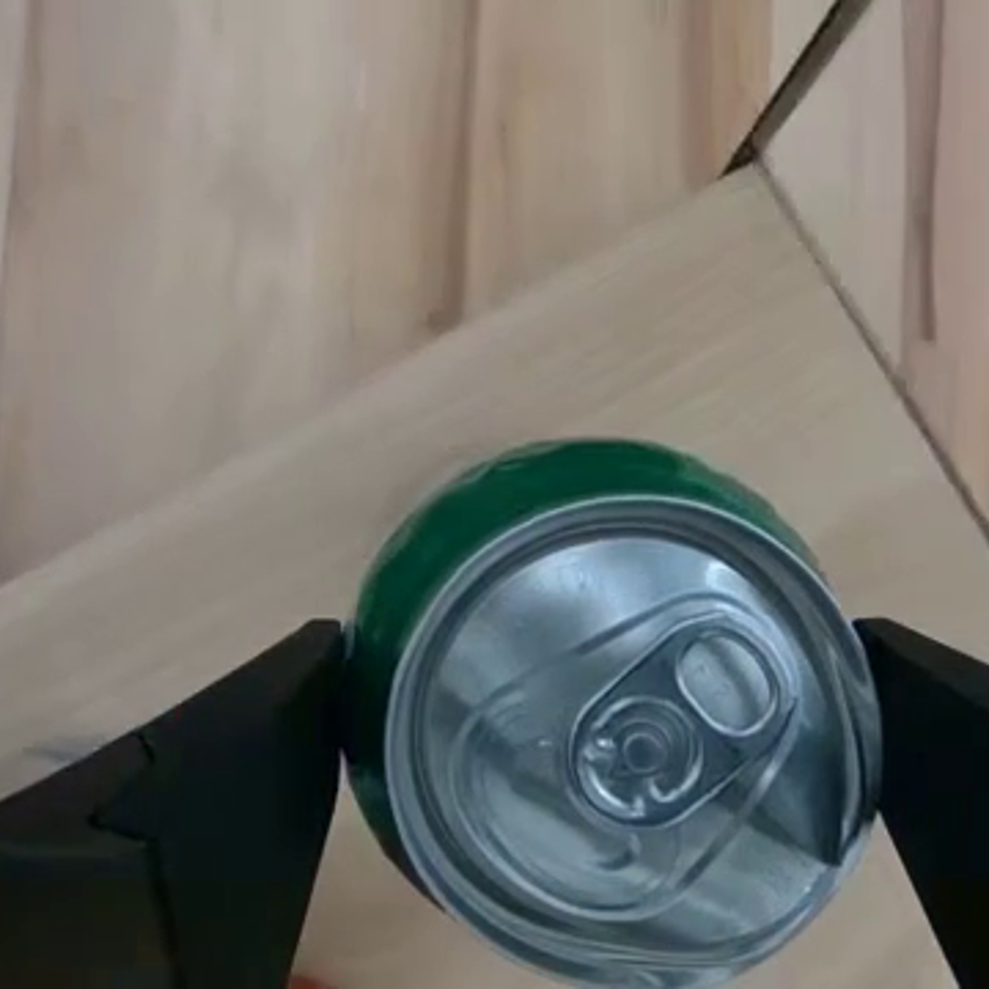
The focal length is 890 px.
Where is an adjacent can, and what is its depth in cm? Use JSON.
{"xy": [616, 729], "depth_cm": 8.9}
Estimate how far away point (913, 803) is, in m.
0.090
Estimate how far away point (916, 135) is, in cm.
28.0
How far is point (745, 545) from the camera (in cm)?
9.0
